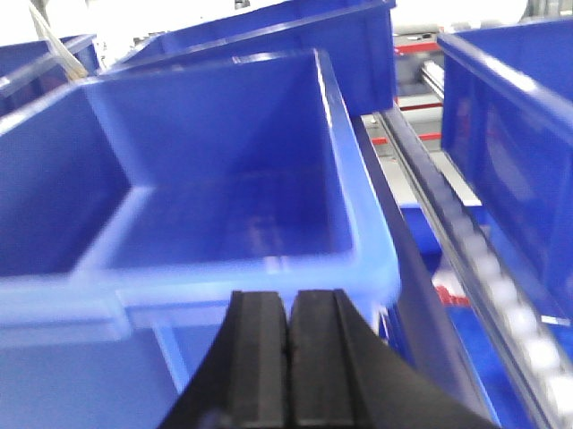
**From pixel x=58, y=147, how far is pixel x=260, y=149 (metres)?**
My estimate is 0.262 m.

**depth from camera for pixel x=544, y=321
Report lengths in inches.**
15.2 in.

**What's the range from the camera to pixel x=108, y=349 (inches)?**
It's about 7.9 in away.

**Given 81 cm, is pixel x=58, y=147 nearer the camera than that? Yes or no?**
yes

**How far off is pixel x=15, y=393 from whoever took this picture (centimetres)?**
Looks like 22.4 cm.

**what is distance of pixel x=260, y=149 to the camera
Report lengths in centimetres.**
It's about 64.9 cm away.

